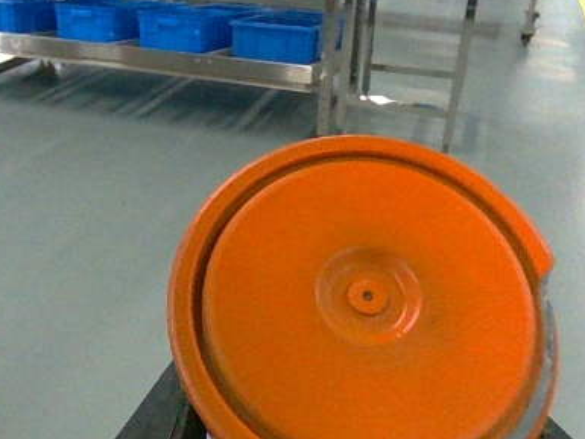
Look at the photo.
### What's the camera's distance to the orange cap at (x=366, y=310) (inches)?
The camera is 2.6 inches from the orange cap at (x=366, y=310).

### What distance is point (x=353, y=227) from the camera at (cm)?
I'd say 6.9 centimeters.

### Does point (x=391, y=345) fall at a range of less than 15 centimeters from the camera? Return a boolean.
true

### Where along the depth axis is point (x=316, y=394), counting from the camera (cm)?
I'd estimate 6.4 centimeters.

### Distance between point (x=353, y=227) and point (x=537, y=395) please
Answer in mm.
Best guess: 26 millimeters.

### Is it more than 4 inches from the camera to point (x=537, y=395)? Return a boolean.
false

